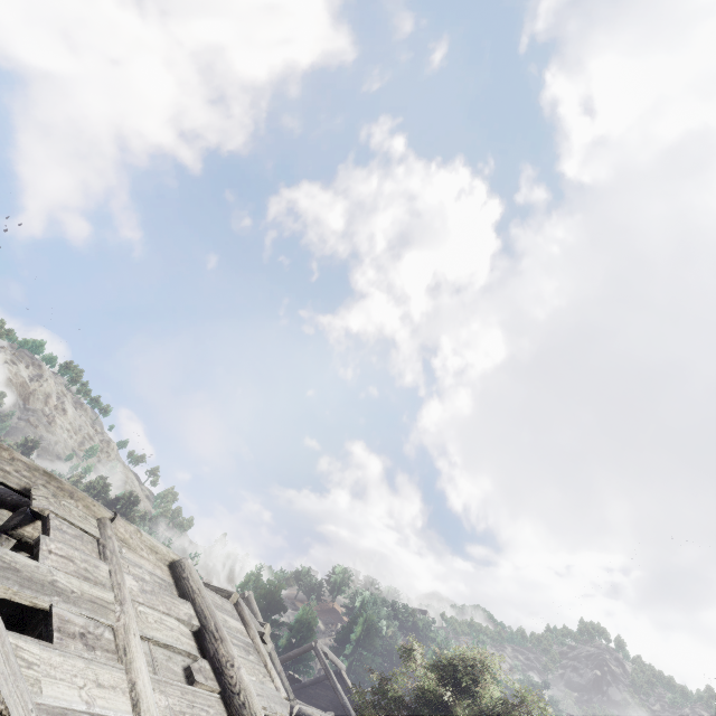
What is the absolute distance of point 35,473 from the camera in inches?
226

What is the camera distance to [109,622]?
475 centimetres

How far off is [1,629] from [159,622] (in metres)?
2.96

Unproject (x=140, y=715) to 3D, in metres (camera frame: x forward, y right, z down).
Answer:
(3.96, -2.41, 3.95)

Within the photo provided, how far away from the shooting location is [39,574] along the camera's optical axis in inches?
173

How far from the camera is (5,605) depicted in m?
8.73

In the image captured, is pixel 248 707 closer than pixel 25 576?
No

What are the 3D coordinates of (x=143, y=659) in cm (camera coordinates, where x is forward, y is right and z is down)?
(460, -275, 388)

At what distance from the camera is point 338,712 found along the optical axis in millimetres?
24859

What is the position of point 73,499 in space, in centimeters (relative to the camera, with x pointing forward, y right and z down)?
(617, -491, 244)

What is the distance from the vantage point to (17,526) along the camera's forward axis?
24.0 ft

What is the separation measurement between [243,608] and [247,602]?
11.7 m

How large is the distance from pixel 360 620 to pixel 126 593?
43.9 m

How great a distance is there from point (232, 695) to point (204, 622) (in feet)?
4.50

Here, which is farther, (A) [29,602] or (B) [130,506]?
(B) [130,506]

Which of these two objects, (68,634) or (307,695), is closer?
(68,634)

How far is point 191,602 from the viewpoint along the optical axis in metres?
6.88

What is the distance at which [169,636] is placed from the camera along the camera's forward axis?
5594 millimetres

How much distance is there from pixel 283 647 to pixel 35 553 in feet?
115

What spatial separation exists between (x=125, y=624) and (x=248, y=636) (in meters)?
4.68

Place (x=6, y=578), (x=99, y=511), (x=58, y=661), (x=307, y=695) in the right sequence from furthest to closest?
(x=307, y=695) > (x=99, y=511) > (x=6, y=578) > (x=58, y=661)

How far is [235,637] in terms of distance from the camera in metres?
7.77

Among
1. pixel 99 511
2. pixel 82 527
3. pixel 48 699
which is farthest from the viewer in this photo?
pixel 99 511
